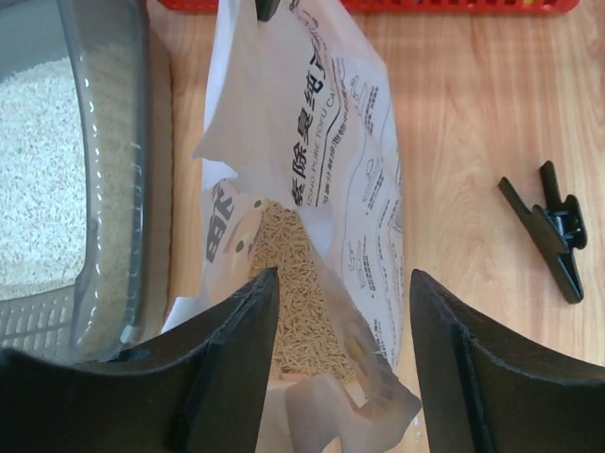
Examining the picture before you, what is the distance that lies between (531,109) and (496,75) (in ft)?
0.131

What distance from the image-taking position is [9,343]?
329 millimetres

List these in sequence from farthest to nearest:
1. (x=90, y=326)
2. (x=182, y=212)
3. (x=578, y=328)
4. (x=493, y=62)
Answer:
1. (x=182, y=212)
2. (x=493, y=62)
3. (x=90, y=326)
4. (x=578, y=328)

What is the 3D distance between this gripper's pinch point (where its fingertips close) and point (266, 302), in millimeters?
35

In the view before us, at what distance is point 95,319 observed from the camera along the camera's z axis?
0.980 feet

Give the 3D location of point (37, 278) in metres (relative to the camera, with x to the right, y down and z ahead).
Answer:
(-0.255, 0.051, 0.422)

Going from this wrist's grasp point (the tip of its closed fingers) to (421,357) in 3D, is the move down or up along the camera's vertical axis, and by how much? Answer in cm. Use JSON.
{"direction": "down", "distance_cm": 2.3}

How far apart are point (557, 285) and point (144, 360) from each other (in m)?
0.289

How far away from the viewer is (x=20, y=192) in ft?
1.447

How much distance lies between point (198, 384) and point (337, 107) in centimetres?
13.2

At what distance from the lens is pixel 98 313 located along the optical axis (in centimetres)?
29.9

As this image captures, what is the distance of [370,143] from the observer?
0.698 feet

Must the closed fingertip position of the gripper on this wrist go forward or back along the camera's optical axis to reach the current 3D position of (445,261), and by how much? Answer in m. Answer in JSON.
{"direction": "forward", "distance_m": 0.155}

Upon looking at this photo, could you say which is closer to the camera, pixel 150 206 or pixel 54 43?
pixel 150 206

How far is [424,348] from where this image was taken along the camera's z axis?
0.390ft

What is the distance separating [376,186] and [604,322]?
19.4 cm

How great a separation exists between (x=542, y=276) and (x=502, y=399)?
26.1 cm

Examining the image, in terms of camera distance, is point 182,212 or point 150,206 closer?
point 150,206

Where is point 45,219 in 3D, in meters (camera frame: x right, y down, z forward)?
(-0.250, -0.007, 0.428)

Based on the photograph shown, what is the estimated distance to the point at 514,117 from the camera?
306 millimetres

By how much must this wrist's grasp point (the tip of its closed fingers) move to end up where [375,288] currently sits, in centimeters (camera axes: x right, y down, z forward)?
(2.5, 1.5, 7.3)

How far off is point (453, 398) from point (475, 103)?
0.951ft

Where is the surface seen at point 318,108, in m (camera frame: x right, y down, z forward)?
(0.006, -0.046, 0.158)

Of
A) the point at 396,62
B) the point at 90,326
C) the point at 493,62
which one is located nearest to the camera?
the point at 90,326

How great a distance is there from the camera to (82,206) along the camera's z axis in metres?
0.414

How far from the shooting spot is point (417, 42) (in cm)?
34.6

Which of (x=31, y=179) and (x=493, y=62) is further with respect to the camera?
(x=31, y=179)
